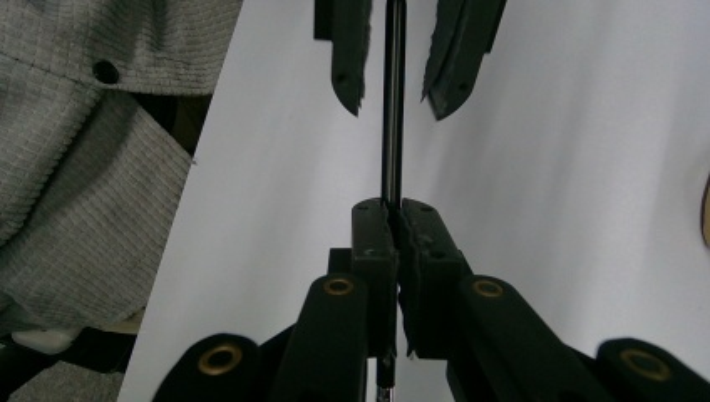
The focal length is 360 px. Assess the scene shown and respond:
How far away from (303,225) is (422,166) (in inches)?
2.86

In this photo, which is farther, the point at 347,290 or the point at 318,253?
the point at 318,253

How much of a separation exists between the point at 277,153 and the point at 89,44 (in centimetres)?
13.4

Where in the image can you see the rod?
[394,109]

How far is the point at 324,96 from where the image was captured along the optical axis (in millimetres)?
202

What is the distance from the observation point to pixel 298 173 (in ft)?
0.648

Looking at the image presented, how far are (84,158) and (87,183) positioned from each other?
0.017 m

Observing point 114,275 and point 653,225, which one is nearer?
point 653,225

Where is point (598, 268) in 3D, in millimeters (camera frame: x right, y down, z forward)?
(138, 37, 203)

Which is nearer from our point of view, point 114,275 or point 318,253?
point 318,253

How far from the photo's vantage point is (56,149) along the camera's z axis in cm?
22.0

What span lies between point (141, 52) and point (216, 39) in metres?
0.048

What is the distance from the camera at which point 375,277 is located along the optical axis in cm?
7.6

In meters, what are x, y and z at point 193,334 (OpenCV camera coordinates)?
(-0.083, 0.068, 0.187)

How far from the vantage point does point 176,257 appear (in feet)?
0.623

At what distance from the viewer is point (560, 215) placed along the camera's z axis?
204 mm

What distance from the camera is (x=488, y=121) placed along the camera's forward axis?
0.677 feet

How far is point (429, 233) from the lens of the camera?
0.088 m
